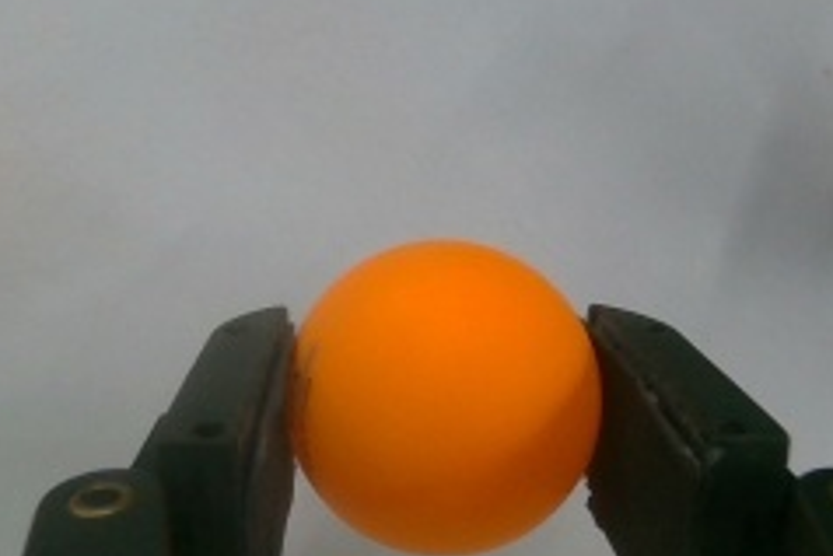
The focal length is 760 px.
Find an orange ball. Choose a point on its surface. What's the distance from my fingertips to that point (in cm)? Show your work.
Where the fingertips would meet: pixel (433, 365), depth: about 11.2 cm
Orange ball: pixel (449, 379), depth: about 7.4 cm
Forward = object depth - fingertip depth = 7.4 - 11.2 = -3.8 cm
Right of the fingertips: about -0.2 cm
Down from the fingertips: about -0.1 cm
Straight-line distance = sqrt(forward^2 + right^2 + down^2) = sqrt((-3.8)^2 + (-0.2)^2 + (-0.1)^2) = 3.8 cm
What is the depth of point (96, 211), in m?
0.178
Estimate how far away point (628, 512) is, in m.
0.075
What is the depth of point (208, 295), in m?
0.175
